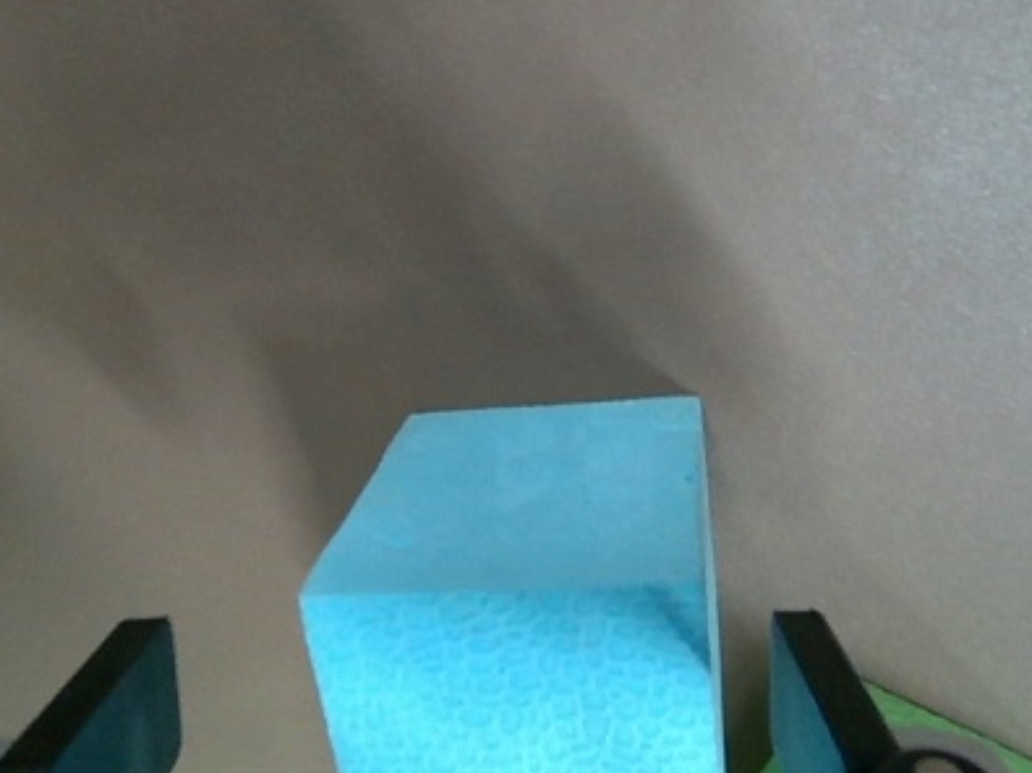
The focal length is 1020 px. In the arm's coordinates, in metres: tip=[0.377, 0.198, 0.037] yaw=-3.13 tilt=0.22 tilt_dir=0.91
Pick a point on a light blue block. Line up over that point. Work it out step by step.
Light blue block: pixel (526, 635)
Going straight down, the gripper lands at: (477, 627)
Gap right in the picture ≈ 0.011 m
Gap up in the picture ≈ 0.015 m
Picture right, in the arm's axes = (cos(yaw), sin(yaw)) = (cos(-3.13), sin(-3.13)) = (-1.000, -0.012)
Picture up, in the arm's axes = (-sin(yaw), cos(yaw)) = (0.012, -1.000)
Move = gap right * picture right + gap up * picture up = 0.011 * (-1.000, -0.012) + 0.015 * (0.012, -1.000) = (-0.011, -0.015) m
New position = tip + move = (0.377, 0.198) + (-0.011, -0.015) = (0.366, 0.183) m
Distance to move = sqrt((-0.011)^2 + (-0.015)^2) = 0.019 m
Lined up already (within 0.02 m)? 0.019 < 0.02, so yes
